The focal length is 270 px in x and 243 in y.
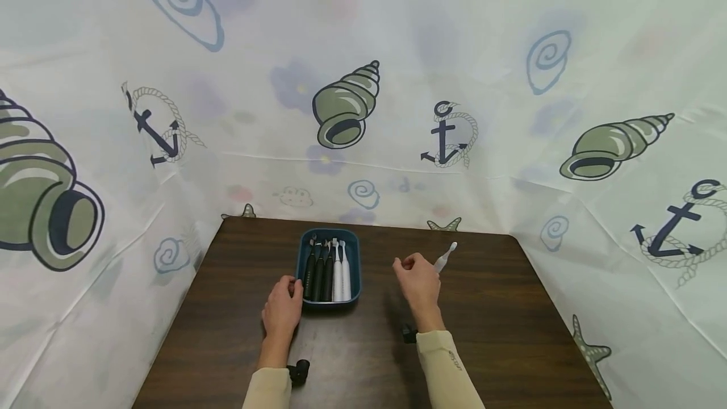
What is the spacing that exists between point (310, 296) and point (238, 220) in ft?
1.172

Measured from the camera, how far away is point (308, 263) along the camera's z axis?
73.7 centimetres

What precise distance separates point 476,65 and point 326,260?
0.622 meters

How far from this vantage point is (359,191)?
2.685 feet

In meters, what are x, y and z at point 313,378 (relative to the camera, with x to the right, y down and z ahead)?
(-0.125, 0.411, 0.585)

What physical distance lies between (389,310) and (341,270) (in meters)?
0.169

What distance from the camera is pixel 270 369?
1.565ft

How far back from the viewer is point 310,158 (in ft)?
2.360

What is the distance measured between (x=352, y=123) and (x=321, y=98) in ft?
0.298

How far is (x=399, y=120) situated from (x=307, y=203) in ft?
1.287

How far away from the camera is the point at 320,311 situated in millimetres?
681

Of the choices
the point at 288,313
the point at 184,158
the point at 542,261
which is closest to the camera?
the point at 288,313

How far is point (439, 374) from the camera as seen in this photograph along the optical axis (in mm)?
458

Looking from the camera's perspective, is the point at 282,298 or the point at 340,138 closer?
the point at 282,298

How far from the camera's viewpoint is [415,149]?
27.60 inches

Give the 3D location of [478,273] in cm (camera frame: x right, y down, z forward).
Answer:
(34.9, 25.1, 90.0)

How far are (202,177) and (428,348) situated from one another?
2.245 ft

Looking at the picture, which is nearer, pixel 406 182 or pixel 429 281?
pixel 429 281

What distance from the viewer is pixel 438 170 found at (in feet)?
2.494

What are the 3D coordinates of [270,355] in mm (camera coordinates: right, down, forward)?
(-188, 309, 506)

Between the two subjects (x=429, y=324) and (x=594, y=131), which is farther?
(x=594, y=131)

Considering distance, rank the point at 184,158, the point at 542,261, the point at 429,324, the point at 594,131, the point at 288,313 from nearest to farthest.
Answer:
the point at 429,324 < the point at 288,313 < the point at 184,158 < the point at 594,131 < the point at 542,261

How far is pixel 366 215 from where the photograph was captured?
910mm
